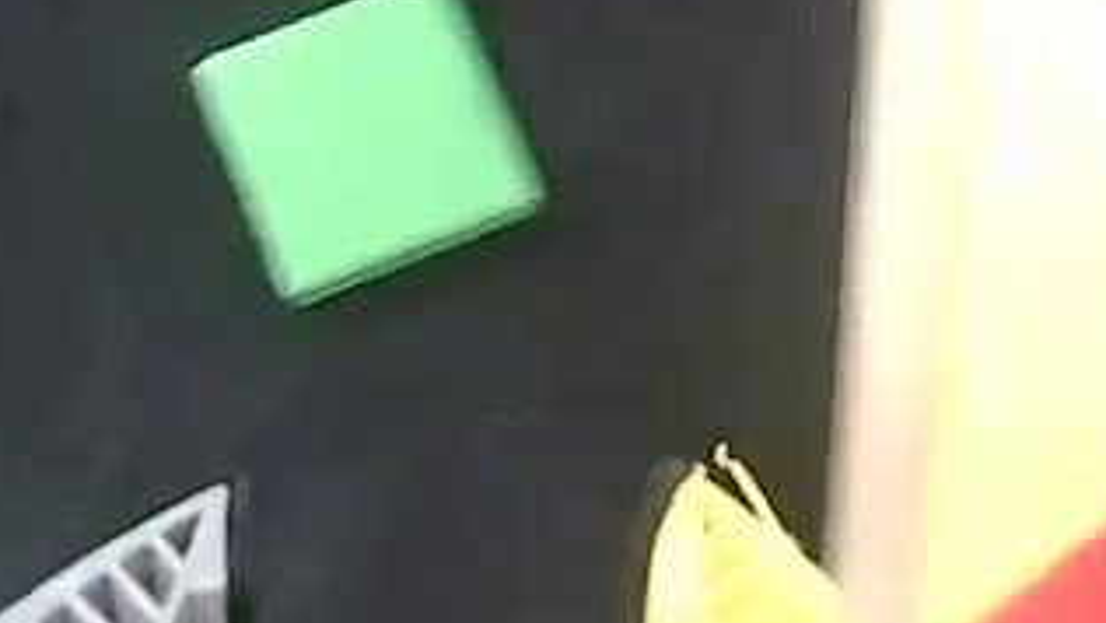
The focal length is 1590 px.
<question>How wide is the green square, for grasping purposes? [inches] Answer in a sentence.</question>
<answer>The green square is roughly 1.4 inches across.</answer>
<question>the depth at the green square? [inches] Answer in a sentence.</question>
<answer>The green square appears at a camera distance of 8.2 inches.</answer>
